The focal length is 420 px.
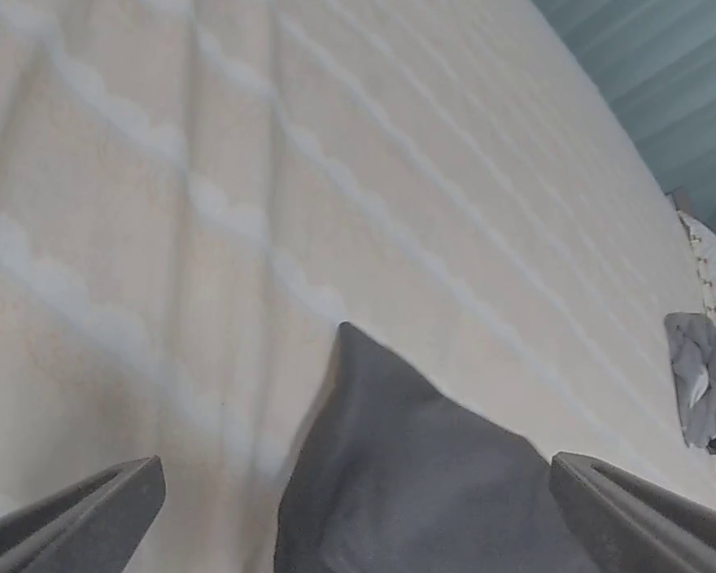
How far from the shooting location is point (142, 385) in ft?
0.455

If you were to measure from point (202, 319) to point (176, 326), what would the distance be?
11 millimetres

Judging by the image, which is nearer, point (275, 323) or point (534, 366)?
point (275, 323)

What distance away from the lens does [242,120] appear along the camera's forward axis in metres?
0.205

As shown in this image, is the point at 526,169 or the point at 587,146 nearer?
the point at 526,169

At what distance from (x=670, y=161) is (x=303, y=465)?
1.825 m

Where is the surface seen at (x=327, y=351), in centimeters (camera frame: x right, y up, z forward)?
(-1.4, -3.0, 19.7)

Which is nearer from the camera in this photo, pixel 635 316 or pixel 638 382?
pixel 638 382

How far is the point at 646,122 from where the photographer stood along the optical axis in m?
1.309

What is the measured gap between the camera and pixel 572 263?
1.396 ft

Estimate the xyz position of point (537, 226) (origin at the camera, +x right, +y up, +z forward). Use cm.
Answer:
(17.7, 5.8, 39.5)

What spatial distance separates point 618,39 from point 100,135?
5.225ft

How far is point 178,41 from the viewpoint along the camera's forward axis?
0.626ft

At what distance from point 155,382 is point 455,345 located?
17.7 cm

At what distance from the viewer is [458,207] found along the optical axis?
31.3cm

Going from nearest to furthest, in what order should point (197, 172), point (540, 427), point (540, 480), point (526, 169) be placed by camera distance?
point (197, 172)
point (540, 480)
point (540, 427)
point (526, 169)

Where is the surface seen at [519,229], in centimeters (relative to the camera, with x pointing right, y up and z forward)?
(14.7, 5.1, 36.9)

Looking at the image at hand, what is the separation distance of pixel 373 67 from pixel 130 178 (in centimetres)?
22.0

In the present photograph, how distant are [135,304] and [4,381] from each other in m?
0.053

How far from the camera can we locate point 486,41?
0.516 m

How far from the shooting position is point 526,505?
0.769 ft

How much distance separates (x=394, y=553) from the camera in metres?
0.168

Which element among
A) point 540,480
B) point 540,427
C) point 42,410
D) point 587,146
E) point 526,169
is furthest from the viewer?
point 587,146
